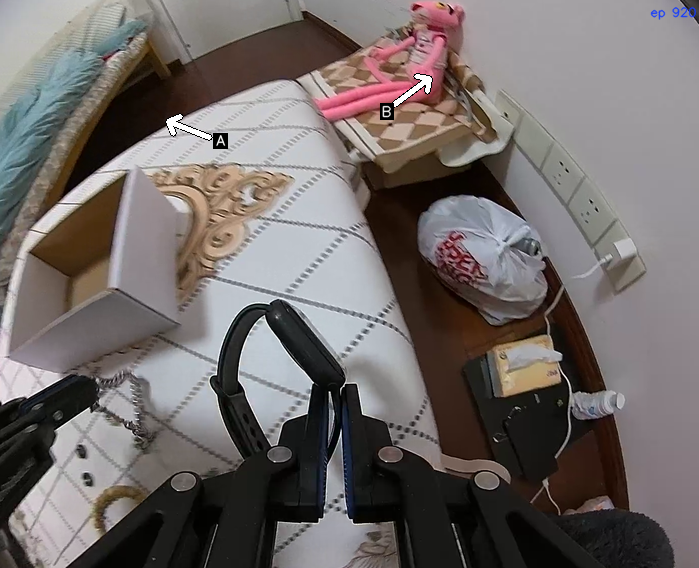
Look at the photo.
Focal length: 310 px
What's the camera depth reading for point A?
1228mm
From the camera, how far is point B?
503mm
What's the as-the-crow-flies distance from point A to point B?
1356mm
